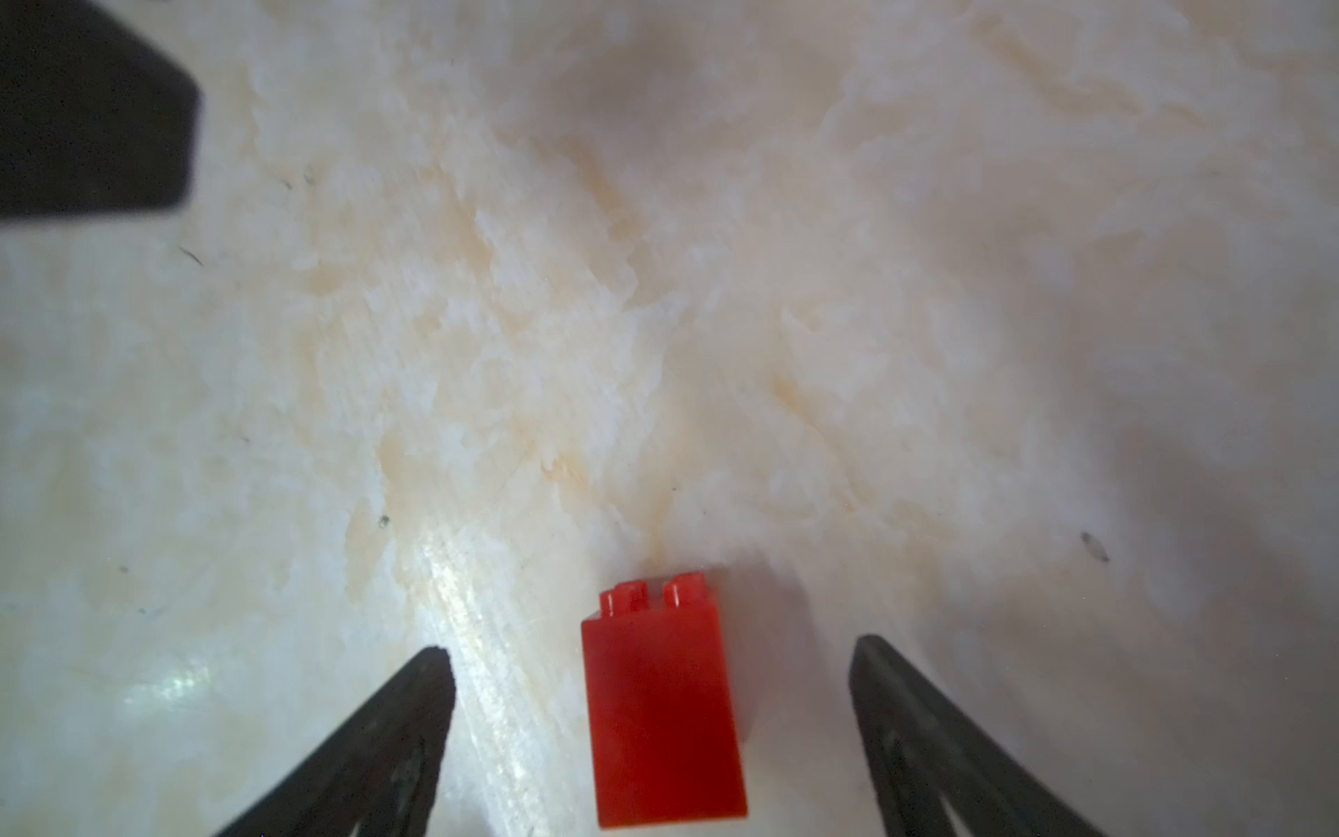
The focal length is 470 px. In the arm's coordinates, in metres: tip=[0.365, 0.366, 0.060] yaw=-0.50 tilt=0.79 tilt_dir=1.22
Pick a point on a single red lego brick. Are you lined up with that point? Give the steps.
Single red lego brick: pixel (663, 710)
Where the gripper would land if lowered straight down: (664, 657)
Error right in the image ≈ -0.001 m
Error up in the image ≈ -0.011 m
Image right, in the arm's axes = (cos(yaw), sin(yaw)) = (cos(-0.50), sin(-0.50)) = (0.878, -0.479)
Image up, in the arm's axes = (-sin(yaw), cos(yaw)) = (0.479, 0.878)
Move = error right × image right + error up × image up = -0.001 × (0.878, -0.479) + (-0.011) × (0.479, 0.878) = (-0.006, -0.009) m
Target = tip + move = (0.365, 0.366) + (-0.006, -0.009) = (0.359, 0.357) m
Distance to move = √((-0.006)² + (-0.009)²) = 0.011 m
Lined up (within 0.02 m)? 0.011 < 0.02, so yes
